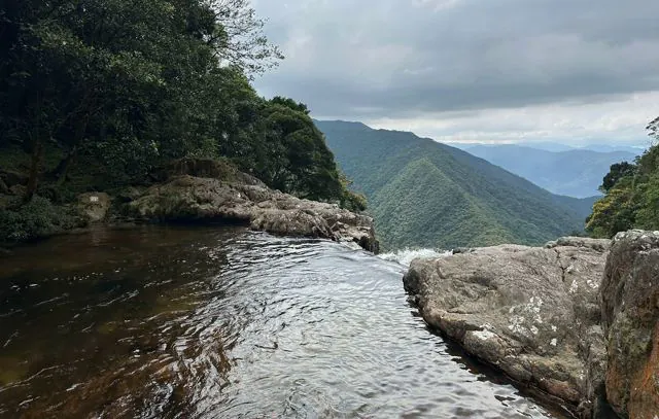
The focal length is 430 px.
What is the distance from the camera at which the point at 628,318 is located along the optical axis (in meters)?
5.21

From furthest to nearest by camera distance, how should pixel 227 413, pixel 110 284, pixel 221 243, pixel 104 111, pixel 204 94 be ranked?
1. pixel 204 94
2. pixel 104 111
3. pixel 221 243
4. pixel 110 284
5. pixel 227 413

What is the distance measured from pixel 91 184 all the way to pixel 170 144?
514 centimetres

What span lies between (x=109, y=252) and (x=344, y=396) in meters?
12.8

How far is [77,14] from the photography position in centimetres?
1827

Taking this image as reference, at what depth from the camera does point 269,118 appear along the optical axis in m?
43.2

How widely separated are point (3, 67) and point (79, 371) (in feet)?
70.9

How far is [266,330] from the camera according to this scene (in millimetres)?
9461

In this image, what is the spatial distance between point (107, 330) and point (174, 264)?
600 centimetres

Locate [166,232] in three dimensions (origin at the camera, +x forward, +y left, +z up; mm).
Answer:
(21234, 8136, -1129)

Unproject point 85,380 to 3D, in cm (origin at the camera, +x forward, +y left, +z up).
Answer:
(707, 404, -284)

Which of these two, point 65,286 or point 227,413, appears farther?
point 65,286

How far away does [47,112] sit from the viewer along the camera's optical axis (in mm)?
19641

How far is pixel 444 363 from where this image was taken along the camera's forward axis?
8.20m

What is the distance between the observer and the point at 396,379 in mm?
7516

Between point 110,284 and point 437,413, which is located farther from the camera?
point 110,284

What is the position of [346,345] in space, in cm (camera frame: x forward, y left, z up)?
(885, -35, -282)

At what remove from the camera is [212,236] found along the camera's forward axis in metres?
20.4

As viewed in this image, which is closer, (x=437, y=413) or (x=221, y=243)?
(x=437, y=413)

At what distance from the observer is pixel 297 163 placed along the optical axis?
44406 mm

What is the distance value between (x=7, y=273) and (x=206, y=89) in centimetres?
1793

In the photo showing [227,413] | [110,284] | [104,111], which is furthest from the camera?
[104,111]

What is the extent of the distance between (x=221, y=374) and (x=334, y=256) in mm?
9728
